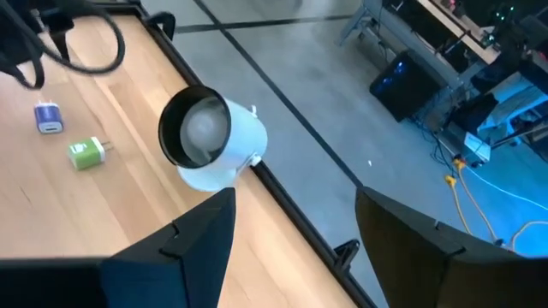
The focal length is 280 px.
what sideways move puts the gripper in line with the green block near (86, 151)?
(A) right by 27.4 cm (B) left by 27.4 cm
(B) left by 27.4 cm
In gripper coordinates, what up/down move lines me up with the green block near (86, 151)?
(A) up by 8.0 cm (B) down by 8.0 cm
(B) down by 8.0 cm
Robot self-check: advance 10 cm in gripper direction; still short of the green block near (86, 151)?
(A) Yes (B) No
(A) Yes
